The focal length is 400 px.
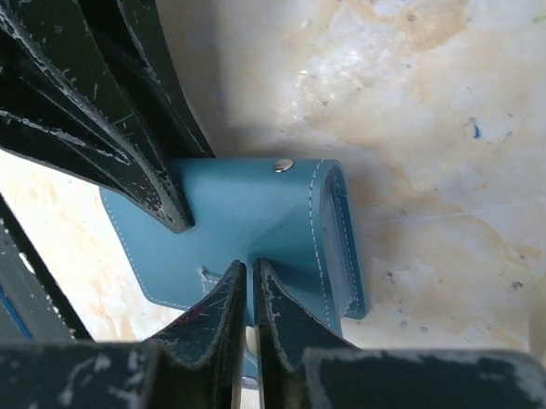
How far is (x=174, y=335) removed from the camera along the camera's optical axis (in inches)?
3.10

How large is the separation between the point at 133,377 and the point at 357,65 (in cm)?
12.7

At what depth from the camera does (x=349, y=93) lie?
14.0 cm

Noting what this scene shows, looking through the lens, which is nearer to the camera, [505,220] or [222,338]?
[222,338]

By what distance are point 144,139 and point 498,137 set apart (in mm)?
109

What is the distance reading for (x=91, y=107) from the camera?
0.366 feet

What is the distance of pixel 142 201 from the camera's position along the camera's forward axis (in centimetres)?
15.0

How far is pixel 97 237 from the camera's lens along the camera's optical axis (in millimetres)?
237

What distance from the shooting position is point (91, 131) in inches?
5.22

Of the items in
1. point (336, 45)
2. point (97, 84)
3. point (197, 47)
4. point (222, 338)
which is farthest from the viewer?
point (197, 47)

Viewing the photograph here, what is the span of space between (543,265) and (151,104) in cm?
13.7

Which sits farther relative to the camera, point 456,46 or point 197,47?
point 197,47

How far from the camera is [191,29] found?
161 millimetres

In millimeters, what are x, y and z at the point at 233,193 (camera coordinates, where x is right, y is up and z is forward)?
(-14, 4, 138)

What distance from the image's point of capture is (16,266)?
29.5cm

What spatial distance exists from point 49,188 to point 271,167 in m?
0.177

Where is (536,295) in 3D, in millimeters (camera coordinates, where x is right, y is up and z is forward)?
(83, -29, 127)

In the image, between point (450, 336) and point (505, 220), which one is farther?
point (450, 336)

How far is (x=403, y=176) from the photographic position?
14.0 cm

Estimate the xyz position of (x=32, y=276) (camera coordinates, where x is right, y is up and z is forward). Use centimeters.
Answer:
(-17.7, -5.3, 28.8)

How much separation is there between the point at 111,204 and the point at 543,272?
0.164m

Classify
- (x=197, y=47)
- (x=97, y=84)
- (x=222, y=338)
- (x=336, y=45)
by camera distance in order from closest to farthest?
(x=222, y=338) → (x=97, y=84) → (x=336, y=45) → (x=197, y=47)

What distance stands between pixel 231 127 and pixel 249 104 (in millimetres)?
13
